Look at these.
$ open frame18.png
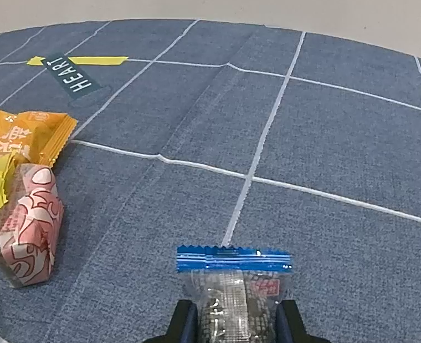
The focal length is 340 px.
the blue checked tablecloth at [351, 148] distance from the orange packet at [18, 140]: 196 millimeters
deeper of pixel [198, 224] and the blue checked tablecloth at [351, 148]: the blue checked tablecloth at [351, 148]
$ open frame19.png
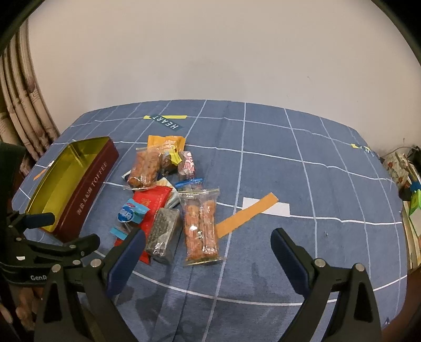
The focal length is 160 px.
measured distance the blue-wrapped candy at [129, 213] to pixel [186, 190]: 87 millimeters
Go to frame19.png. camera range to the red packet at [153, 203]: 206 millimeters
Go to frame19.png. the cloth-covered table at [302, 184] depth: 244 millimeters
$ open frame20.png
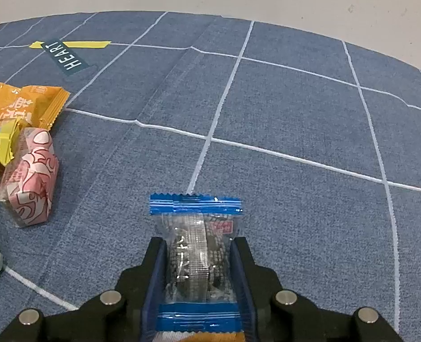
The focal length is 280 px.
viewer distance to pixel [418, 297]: 107 millimeters
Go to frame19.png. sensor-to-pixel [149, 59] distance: 395 millimeters
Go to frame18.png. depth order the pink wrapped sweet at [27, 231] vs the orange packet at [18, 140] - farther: the orange packet
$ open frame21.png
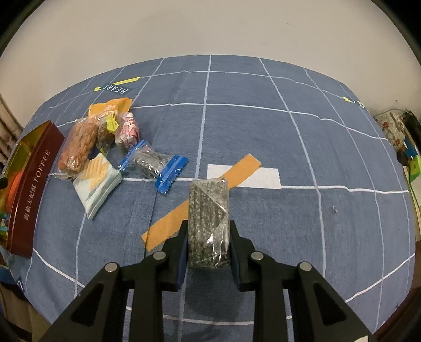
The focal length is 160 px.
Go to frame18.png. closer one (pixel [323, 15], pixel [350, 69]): pixel [350, 69]
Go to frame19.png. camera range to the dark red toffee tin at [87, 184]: 229 millimeters
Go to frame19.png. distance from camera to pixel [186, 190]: 229 millimeters
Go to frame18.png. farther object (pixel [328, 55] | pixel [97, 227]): pixel [328, 55]
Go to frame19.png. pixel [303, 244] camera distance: 179 millimeters
